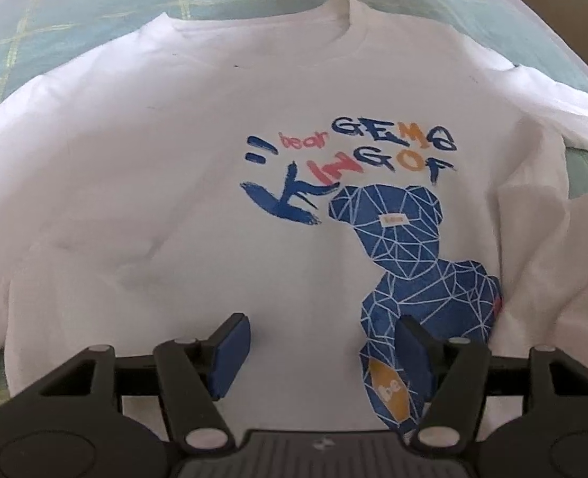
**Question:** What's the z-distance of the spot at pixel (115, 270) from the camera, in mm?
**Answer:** About 178 mm from the camera.

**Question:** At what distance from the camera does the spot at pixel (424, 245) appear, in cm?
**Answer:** Looks like 22 cm.

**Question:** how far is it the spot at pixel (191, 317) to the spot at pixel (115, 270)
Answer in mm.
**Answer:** Around 44 mm, point to point.

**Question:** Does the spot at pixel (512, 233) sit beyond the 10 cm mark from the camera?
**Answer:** yes

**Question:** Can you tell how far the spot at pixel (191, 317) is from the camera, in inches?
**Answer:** I'd estimate 7 in.

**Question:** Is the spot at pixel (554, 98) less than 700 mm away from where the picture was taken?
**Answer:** yes

